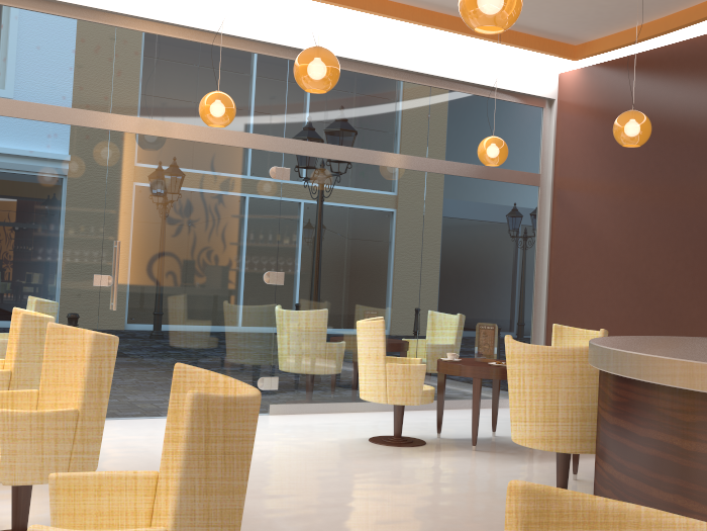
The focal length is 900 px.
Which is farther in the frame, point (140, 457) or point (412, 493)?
point (140, 457)

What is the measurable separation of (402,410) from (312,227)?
87.1 inches

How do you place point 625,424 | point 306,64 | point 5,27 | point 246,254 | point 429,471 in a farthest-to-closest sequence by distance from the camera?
point 246,254 > point 5,27 > point 429,471 > point 306,64 > point 625,424

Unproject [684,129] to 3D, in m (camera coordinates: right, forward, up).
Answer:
(3.16, 8.46, 1.29)

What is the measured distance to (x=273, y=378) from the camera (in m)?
8.56

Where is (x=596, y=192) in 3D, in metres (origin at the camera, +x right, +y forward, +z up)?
(2.60, 9.50, 0.78)

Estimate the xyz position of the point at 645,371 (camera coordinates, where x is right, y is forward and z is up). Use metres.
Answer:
(1.07, 3.23, -0.39)

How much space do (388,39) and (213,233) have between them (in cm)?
268

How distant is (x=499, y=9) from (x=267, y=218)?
481 centimetres

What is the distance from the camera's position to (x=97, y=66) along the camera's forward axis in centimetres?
774

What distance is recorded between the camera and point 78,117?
7.67m

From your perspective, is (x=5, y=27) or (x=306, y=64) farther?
(x=5, y=27)

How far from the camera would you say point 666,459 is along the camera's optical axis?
3176 millimetres

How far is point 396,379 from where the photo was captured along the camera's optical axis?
7110mm

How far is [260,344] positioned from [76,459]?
4.44 metres

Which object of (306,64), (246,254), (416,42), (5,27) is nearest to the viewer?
(306,64)

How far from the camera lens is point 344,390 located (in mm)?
8936

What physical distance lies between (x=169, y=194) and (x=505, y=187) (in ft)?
12.5

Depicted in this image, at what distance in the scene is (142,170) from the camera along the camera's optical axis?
7.94 m

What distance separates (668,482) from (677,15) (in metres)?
6.33

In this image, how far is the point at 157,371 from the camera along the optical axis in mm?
8025

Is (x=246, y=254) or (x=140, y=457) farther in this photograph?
(x=246, y=254)

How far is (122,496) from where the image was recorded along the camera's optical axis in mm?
2811
